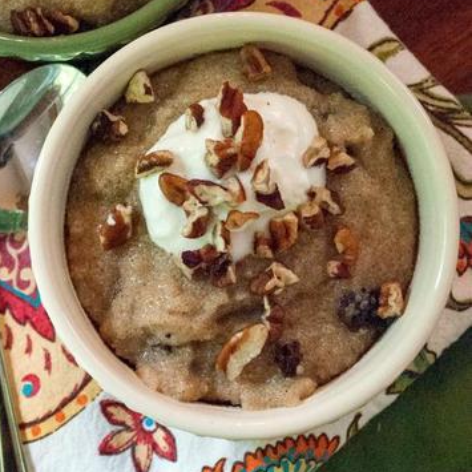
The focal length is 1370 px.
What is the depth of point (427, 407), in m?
0.377
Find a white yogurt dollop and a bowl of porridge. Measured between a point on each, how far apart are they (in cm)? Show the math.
White yogurt dollop: at (193, 165), depth ≈ 32.2 cm
Bowl of porridge: at (242, 225), depth ≈ 31.9 cm
Gap in the image plane ≈ 1.8 cm
Depth gap = 32.2 − 31.9 = 0.3 cm
Total distance = √(gap in the image plane² + depth gap²) = √(1.8² + 0.3²) = 1.8 cm
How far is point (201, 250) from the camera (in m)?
0.321
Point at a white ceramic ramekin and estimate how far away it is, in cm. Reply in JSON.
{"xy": [360, 88], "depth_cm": 33.8}
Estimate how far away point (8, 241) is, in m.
0.388
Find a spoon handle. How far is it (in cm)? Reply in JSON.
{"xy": [12, 466], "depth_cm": 37.2}
